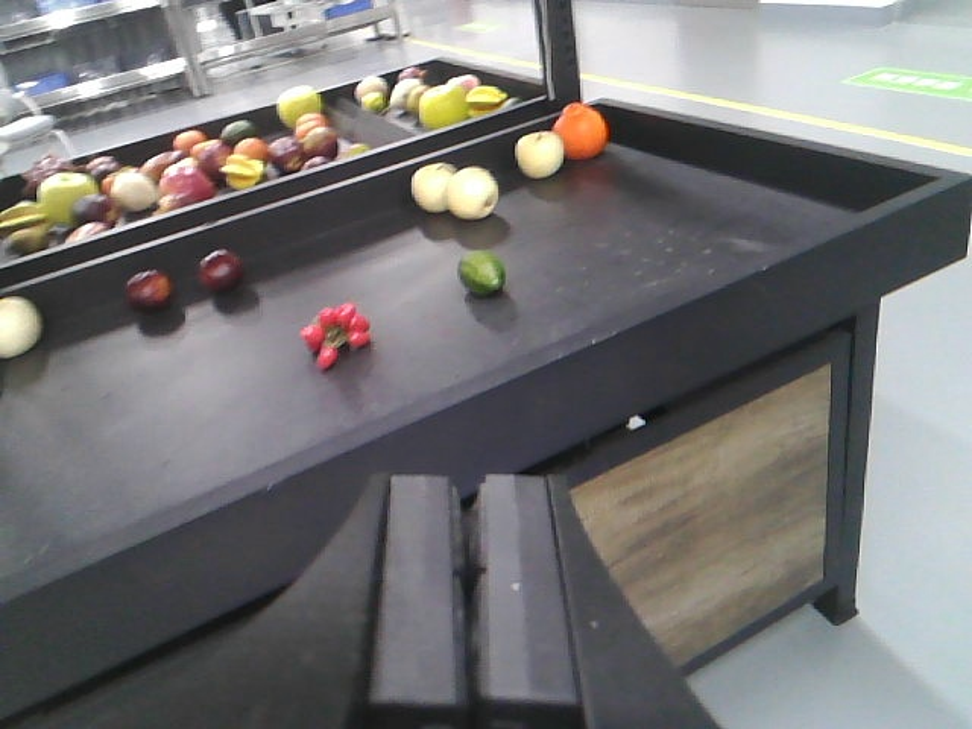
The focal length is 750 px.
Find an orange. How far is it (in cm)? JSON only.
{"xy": [582, 128], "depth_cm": 131.1}
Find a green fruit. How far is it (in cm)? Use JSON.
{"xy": [480, 266], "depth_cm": 94.8}
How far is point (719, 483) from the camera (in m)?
0.965
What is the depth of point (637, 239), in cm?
102.5
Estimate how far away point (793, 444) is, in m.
1.001
